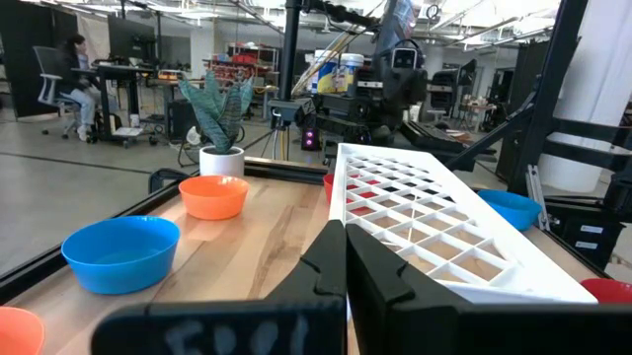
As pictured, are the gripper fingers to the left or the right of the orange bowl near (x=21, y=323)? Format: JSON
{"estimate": "right"}
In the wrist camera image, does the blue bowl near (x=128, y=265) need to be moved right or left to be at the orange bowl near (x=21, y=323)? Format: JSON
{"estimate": "left"}
